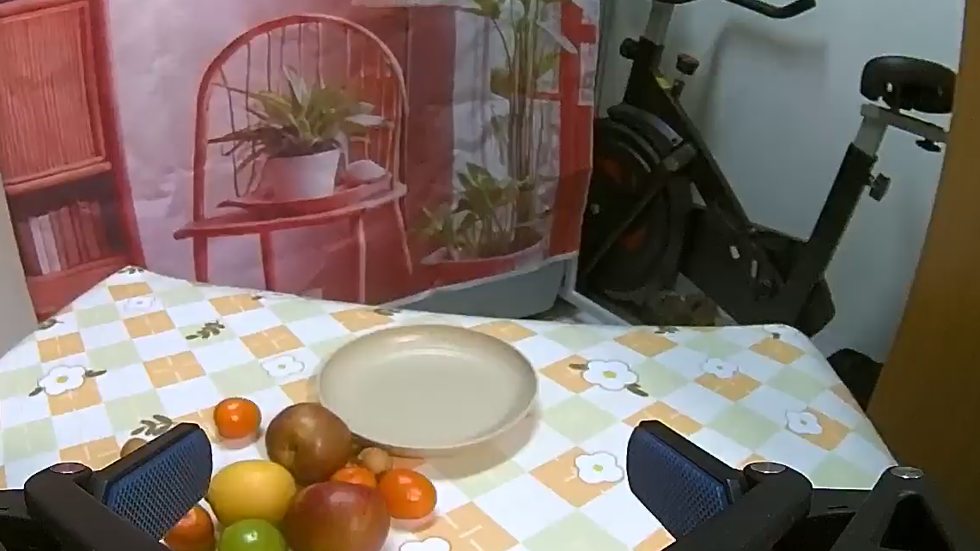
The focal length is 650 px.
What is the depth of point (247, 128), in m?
1.075
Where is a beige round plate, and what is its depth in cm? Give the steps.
Location: (416, 388)
Opposite edges: (317, 390), (535, 390)
Size in pixels = 535 - 317 = 218 px
True size ≈ 19.8 cm
Depth = focal length · true size / size in pixels = 650 · 19.8 / 218 = 59.0 cm
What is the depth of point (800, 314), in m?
1.219
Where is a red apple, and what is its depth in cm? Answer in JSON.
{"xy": [331, 519], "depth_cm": 38.8}
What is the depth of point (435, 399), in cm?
58.8
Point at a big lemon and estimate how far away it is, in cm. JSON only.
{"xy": [250, 488], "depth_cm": 41.8}
